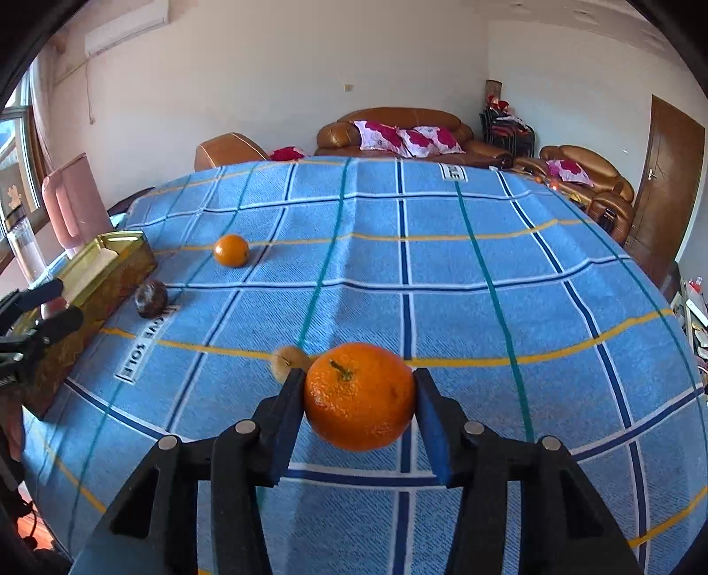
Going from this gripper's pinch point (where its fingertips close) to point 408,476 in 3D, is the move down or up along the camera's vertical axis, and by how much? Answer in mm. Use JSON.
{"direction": "down", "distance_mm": 54}

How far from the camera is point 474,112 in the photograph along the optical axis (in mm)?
2954

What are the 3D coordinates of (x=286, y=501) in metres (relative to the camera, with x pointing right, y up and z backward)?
(-0.036, -0.102, -0.110)

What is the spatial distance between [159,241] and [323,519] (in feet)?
1.417

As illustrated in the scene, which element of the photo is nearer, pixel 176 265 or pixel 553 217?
pixel 553 217

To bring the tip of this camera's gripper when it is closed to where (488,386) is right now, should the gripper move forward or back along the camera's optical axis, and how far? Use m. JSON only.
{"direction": "forward", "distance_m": 0.028}

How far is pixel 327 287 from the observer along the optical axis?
233 mm

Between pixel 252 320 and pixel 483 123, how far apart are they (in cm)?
412.8

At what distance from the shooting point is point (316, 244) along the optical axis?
290 mm

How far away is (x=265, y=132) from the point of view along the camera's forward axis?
2064 millimetres

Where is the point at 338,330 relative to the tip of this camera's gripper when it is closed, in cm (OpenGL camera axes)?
(-1.5, 1.8, -6.7)

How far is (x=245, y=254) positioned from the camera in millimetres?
269

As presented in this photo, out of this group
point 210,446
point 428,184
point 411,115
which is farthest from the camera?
point 411,115

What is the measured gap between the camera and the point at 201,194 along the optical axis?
377mm

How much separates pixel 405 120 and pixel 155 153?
2471 millimetres

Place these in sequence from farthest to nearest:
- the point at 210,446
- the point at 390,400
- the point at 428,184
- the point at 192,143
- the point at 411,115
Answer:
1. the point at 411,115
2. the point at 192,143
3. the point at 428,184
4. the point at 390,400
5. the point at 210,446

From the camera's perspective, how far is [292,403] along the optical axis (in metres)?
0.091

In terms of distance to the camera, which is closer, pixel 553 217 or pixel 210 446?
pixel 210 446

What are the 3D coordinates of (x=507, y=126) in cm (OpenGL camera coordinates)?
(195.5, 231.7, -257.5)

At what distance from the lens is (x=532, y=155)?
2813mm

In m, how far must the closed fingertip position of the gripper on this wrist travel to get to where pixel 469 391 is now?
0.078

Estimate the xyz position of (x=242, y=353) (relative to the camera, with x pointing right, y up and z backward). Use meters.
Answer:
(-0.084, -0.036, -0.186)

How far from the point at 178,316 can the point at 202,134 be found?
2.464 m

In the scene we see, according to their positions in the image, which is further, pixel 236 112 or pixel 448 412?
pixel 236 112

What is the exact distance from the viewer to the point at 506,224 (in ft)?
0.906

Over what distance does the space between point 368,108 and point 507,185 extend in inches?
105.99

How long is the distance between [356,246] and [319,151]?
95.87 inches
